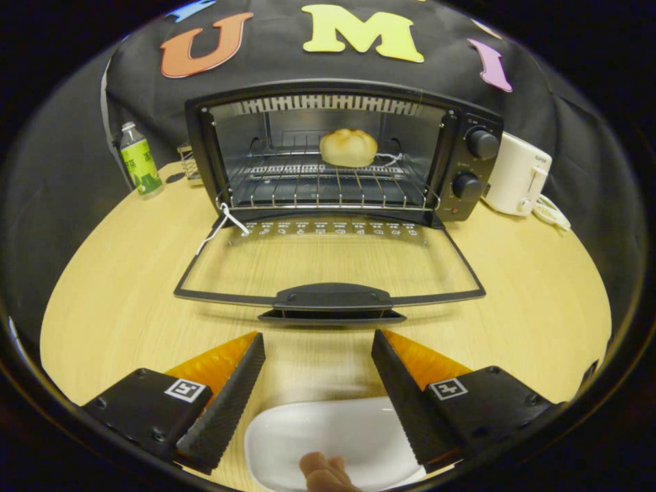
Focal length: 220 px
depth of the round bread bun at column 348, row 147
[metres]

0.236 metres or so.

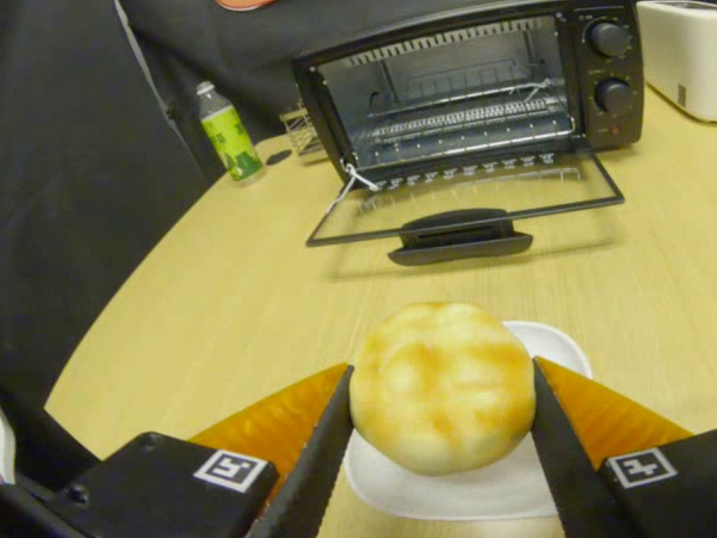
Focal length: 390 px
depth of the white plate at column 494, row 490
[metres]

0.155 metres or so.

